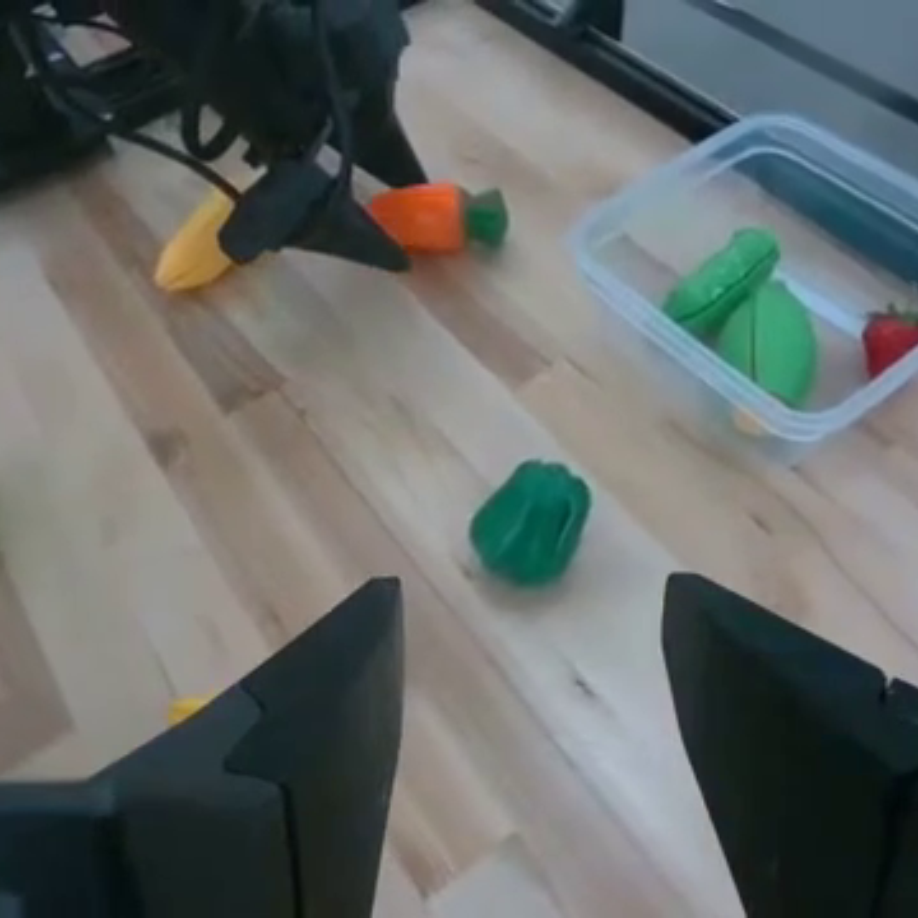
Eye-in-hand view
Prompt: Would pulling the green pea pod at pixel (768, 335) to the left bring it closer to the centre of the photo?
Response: yes

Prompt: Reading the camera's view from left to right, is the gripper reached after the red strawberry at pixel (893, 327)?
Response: no

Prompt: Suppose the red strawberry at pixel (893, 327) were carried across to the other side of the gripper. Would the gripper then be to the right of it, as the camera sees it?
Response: yes

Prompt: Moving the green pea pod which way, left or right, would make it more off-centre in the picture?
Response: right

